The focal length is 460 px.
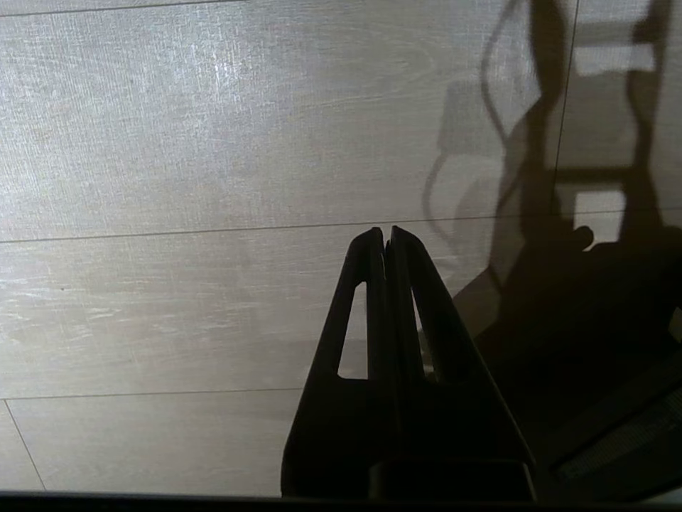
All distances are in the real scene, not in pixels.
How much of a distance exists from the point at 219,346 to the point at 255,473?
20.0 centimetres

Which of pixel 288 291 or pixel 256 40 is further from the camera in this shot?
pixel 288 291

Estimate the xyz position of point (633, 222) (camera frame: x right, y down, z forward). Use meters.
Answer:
(0.281, -0.033, 0.443)

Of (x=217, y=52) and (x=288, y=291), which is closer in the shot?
(x=217, y=52)

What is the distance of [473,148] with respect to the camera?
0.42 m

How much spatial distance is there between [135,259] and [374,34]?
0.31 metres

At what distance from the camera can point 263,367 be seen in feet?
1.71

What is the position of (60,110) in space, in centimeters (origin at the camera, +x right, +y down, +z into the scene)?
(-24.9, -12.9, 41.3)

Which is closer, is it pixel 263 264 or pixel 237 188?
pixel 237 188

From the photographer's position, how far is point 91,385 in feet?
1.77

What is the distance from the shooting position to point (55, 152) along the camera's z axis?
42.8 cm

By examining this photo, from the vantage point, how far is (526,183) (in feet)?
1.41

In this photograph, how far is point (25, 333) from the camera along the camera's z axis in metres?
0.51

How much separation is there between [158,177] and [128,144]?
0.04m

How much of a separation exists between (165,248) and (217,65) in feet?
0.60

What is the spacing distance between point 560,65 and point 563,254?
0.582 ft

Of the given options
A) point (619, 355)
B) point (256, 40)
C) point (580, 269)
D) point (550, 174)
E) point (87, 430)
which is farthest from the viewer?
point (87, 430)

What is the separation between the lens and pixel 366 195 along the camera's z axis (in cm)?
43.9

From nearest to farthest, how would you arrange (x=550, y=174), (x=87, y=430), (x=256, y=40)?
(x=256, y=40), (x=550, y=174), (x=87, y=430)

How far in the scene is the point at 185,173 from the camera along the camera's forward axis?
0.43 meters

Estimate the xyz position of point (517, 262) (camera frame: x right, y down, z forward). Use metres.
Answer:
(0.177, 0.007, 0.463)

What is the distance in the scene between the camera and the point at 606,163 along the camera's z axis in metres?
0.42

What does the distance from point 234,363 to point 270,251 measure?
146 millimetres
